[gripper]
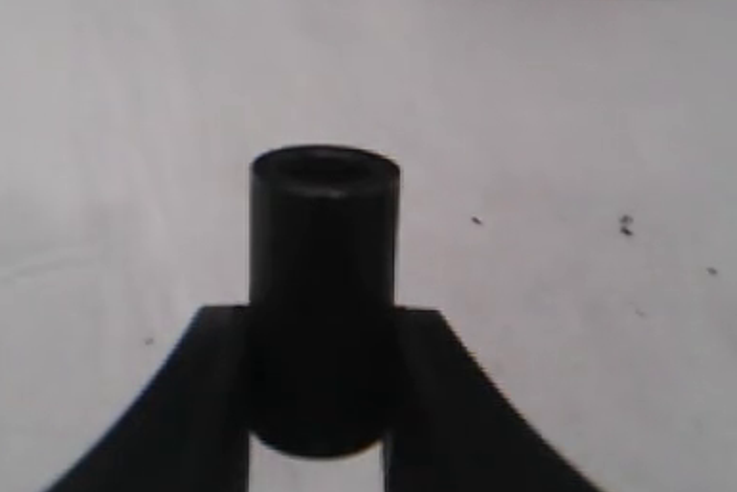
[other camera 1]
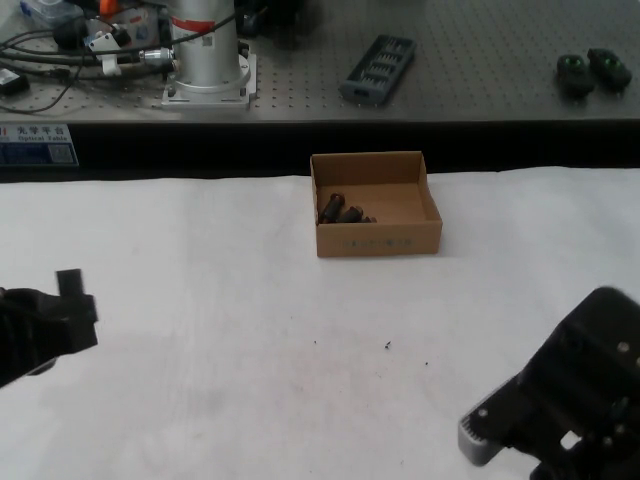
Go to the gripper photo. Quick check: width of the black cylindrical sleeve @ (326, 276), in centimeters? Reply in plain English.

Maybe 1.7 cm.

